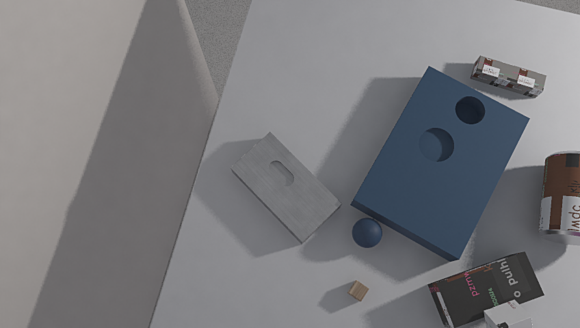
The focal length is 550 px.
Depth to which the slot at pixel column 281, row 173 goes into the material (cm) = 0.5 cm
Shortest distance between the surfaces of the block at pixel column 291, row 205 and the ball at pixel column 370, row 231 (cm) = 3.0 cm
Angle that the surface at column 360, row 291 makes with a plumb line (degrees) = 90°
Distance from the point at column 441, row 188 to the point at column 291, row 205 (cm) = 19.7 cm
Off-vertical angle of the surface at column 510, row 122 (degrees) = 90°
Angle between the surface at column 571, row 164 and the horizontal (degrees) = 33°
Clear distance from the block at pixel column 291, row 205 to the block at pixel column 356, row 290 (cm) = 8.3 cm
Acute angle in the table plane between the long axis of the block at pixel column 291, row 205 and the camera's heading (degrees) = 44°
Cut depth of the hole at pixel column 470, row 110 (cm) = 3.0 cm
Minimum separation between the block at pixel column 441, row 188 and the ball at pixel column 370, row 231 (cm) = 0.6 cm
